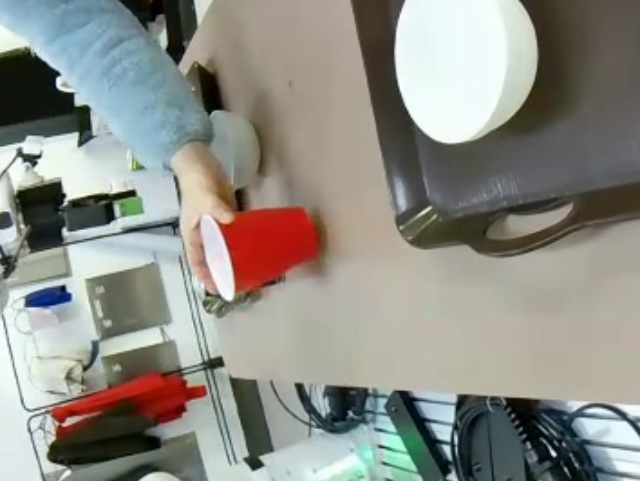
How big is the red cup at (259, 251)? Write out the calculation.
Actual span ≈ 12.6 cm
Edges: (206, 260), (319, 243)
Apparent span = √((319 - 206)² + (260 - 243)²) = 114 px
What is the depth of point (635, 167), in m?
0.351
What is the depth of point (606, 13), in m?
0.332
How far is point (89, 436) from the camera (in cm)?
395.0
